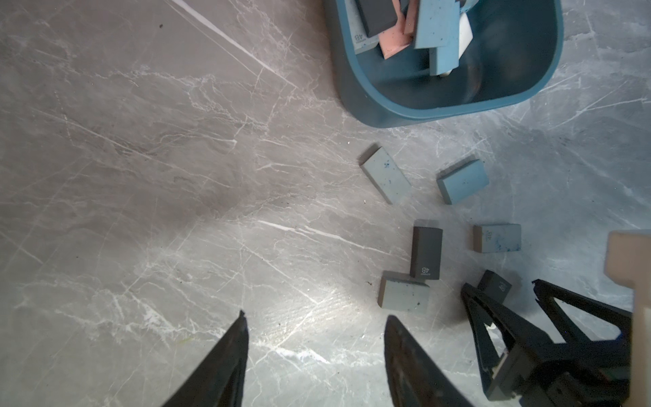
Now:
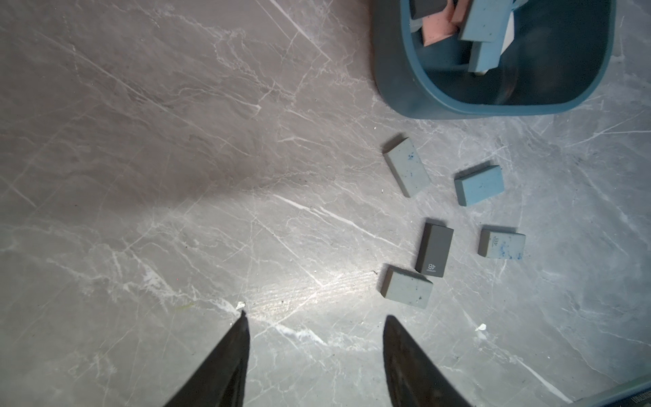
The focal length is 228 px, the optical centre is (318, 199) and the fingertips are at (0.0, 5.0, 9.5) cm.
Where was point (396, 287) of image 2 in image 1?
[391, 295]
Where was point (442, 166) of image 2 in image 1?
[422, 169]
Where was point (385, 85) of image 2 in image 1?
[349, 103]
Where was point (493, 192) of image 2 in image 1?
[477, 186]
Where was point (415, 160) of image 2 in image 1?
[392, 167]
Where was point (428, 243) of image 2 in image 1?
[417, 246]
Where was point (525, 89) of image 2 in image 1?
[491, 82]
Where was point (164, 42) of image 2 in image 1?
[143, 98]
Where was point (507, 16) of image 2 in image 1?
[456, 19]
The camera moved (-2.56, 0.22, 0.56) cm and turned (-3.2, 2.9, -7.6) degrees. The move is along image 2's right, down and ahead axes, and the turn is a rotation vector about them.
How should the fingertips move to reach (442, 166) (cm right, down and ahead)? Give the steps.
In image 1: (422, 169)
Lens distortion: small
With the camera's turn undone = (422, 169) rotated by (3.2, -2.9, 7.6) degrees = (413, 170)
Shift in x = 413 - 442 = -29 px
Pixels from centre = 413 - 318 = 95 px
Depth = (focal length * move right - pixels from centre * move ahead) / shift = (228 * (-2.56) - 95 * 0.56) / (-29) = (-583.68 - 53.2) / (-29) = -636.88 / (-29) = 22.0 cm
Right of the camera: about 12.0 cm
Down from the camera: about -3.0 cm
From the fingertips = (right, down, depth) - fingertips = (12.0, -3.0, 22.0) - (0.0, 5.0, 9.5) = (12.0, -8.0, 12.5) cm
Between the fingers? no
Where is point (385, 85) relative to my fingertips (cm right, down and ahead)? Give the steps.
In image 1: (349, 103)
Lens distortion: small
With the camera's turn undone = (349, 103) rotated by (3.2, -2.9, 7.6) degrees = (351, 93)
Shift in x = 351 - 385 = -34 px
Pixels from centre = 351 - 318 = 33 px
Depth = (focal length * move right - pixels from centre * move ahead) / shift = (228 * (-2.56) - 33 * 0.56) / (-34) = (-583.68 - 18.48) / (-34) = -602.16 / (-34) = 17.7 cm
Right of the camera: about 5.2 cm
Down from the camera: about -8.3 cm
From the fingertips = (right, down, depth) - fingertips = (5.2, -8.3, 17.7) - (0.0, 5.0, 9.5) = (5.2, -13.3, 8.2) cm
Between the fingers? no
